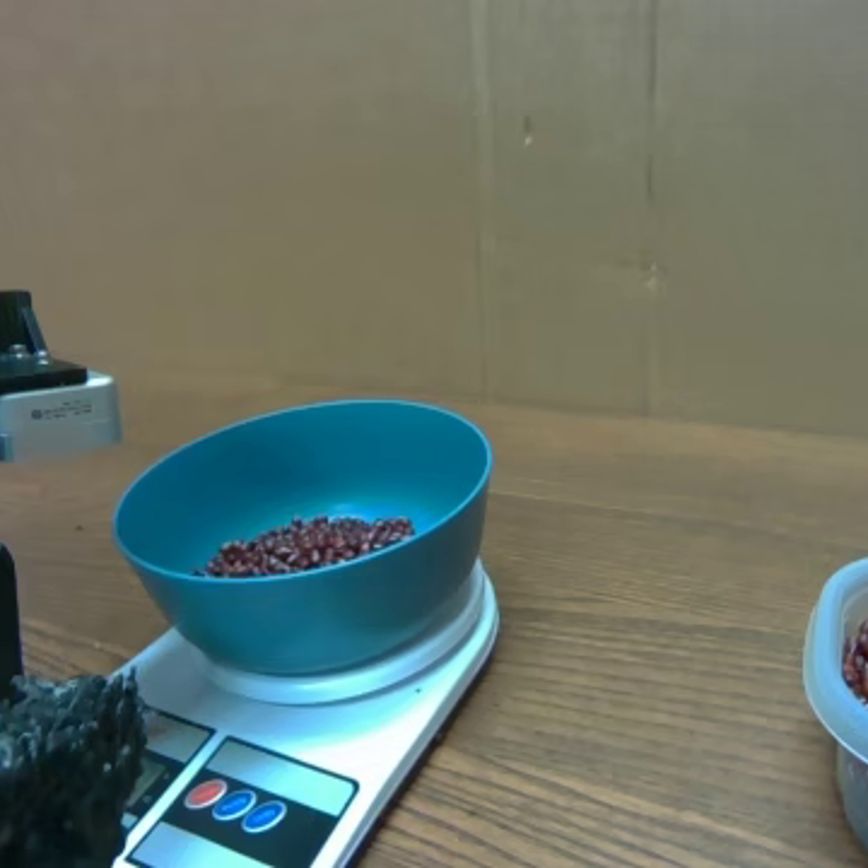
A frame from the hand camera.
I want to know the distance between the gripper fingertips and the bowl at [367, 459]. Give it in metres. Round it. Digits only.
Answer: 0.35
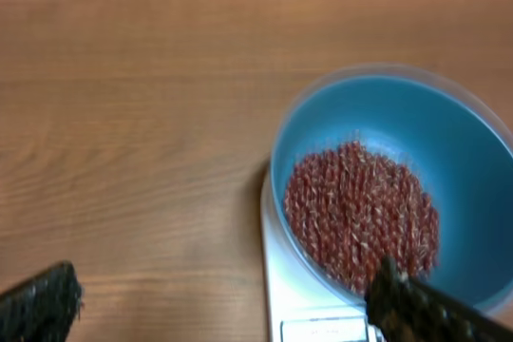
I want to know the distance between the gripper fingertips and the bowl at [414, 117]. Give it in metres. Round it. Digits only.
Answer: 0.22
